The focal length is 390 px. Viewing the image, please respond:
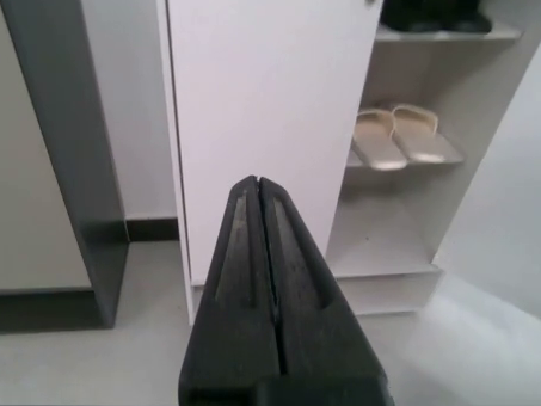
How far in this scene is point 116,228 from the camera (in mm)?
839

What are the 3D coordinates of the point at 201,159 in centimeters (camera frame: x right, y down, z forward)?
(-10.3, -6.3, 56.1)

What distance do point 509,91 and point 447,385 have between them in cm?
54.9

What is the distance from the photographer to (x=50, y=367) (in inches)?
28.21

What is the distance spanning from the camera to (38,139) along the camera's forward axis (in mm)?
495

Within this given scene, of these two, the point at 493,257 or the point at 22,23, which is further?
the point at 493,257

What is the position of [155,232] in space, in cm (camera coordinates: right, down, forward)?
(-29.7, 7.5, 98.0)

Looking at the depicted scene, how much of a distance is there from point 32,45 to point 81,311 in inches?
20.60

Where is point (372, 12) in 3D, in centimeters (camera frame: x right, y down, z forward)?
(11.7, -22.4, 48.1)

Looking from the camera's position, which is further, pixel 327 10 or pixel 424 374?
pixel 424 374

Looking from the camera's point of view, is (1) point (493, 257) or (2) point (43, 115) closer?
(2) point (43, 115)

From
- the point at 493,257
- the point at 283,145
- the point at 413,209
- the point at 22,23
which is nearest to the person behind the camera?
the point at 22,23

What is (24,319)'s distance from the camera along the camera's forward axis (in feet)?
2.427

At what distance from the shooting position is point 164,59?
0.466 m

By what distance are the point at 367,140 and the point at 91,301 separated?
62.0 cm

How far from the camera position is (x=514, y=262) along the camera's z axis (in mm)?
713

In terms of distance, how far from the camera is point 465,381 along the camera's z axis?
0.810m

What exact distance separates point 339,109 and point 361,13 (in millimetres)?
120

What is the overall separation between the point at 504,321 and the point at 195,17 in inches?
35.06

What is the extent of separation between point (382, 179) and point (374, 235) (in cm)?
17.9

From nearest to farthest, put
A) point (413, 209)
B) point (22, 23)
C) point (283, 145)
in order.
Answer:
point (22, 23) → point (283, 145) → point (413, 209)

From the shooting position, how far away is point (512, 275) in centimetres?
72.5

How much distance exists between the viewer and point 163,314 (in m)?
0.834
